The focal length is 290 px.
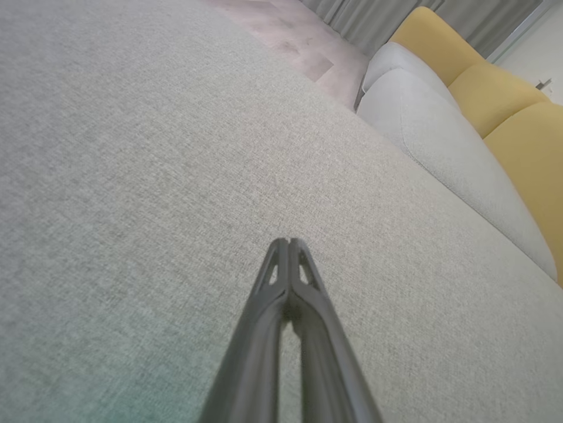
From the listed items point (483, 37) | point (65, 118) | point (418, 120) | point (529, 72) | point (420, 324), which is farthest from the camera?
point (483, 37)

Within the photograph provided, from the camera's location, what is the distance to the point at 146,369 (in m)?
0.105

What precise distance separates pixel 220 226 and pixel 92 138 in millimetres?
78

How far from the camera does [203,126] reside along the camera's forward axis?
19.3 cm

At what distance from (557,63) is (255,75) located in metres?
2.555

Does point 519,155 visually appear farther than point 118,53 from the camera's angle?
Yes

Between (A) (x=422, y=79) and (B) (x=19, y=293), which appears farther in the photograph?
(A) (x=422, y=79)

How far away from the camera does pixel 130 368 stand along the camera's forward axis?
0.103 meters

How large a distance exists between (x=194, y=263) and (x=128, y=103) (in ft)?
0.360

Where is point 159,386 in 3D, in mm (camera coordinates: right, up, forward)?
(-46, -65, 104)

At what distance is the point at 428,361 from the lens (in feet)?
0.552

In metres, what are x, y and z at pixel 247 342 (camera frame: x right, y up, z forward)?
(-0.007, -0.029, 0.063)

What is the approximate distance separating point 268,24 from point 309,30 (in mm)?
771

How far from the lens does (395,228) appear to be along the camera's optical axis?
23.4 cm

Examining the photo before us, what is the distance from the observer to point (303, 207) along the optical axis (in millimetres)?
193

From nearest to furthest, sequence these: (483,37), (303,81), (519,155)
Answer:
1. (303,81)
2. (519,155)
3. (483,37)

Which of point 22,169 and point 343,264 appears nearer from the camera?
point 22,169

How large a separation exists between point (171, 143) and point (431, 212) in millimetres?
253

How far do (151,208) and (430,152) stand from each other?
24.83 inches

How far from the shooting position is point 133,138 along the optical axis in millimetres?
159

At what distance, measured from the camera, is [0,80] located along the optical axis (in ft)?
0.467

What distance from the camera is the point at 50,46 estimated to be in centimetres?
17.4

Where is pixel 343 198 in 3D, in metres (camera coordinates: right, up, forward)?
(0.048, 0.010, 0.223)
